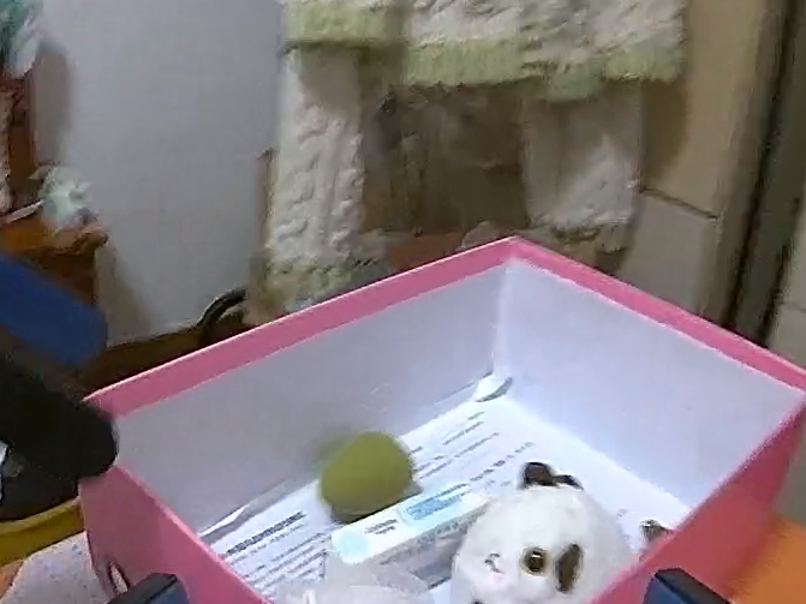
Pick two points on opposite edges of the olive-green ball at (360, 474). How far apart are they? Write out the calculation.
Physical span ≈ 5.0 cm
Endpoints: (317, 492), (410, 455)
Span in pixels = sqrt((410 - 317)^2 + (492 - 455)^2) = 100 px
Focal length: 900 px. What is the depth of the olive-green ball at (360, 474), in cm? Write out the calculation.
Distance = focal length * physical span / span in pixels = 900 * 5.0 / 100 = 45.0 cm
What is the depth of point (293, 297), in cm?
116.5
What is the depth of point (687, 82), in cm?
123.5
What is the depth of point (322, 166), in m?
1.082
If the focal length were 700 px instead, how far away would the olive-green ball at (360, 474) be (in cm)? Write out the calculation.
Distance = focal length * physical span / span in pixels = 700 * 5.0 / 100 = 35.0 cm
